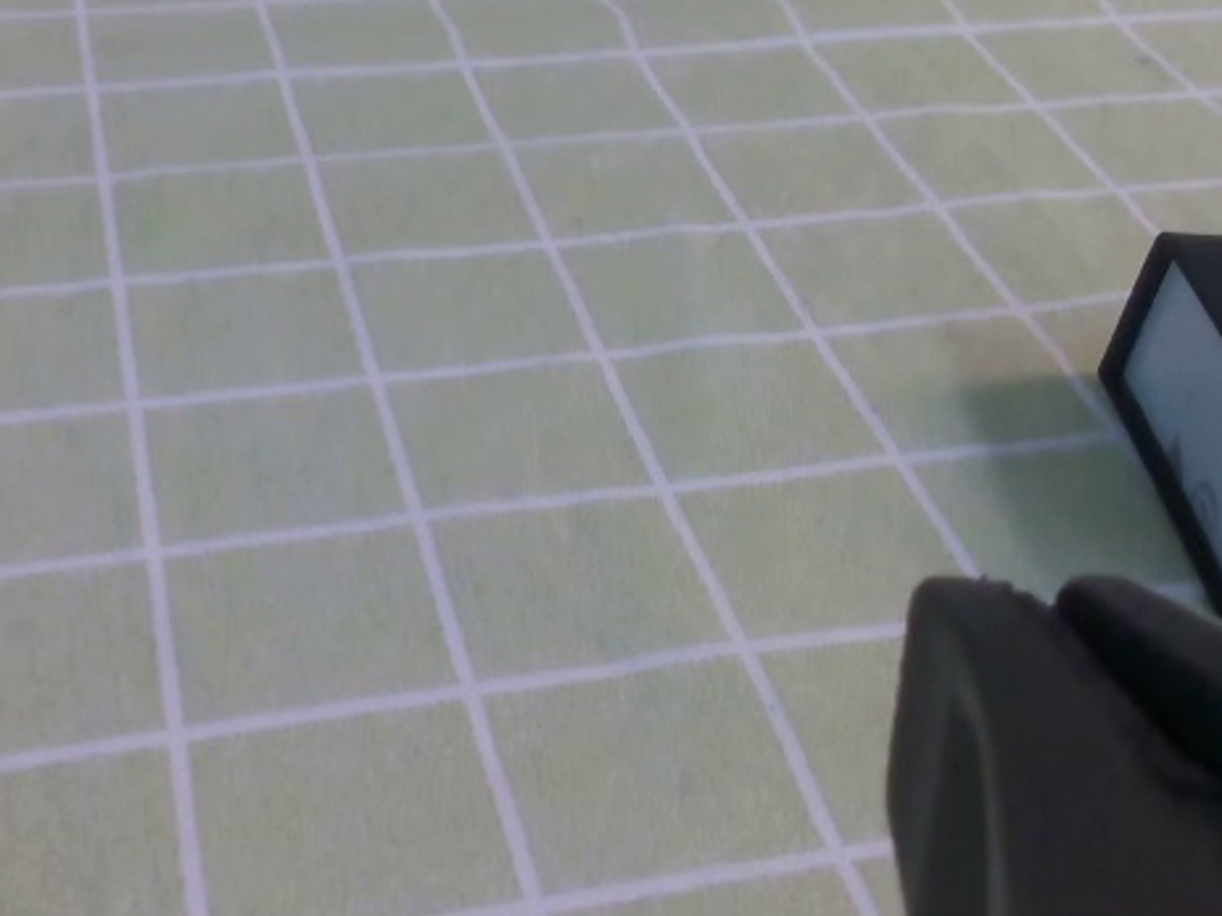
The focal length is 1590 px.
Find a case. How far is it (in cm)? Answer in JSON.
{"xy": [1207, 426], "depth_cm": 28.2}
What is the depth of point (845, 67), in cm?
41.3
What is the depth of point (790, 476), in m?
0.297
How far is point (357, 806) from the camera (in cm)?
23.9
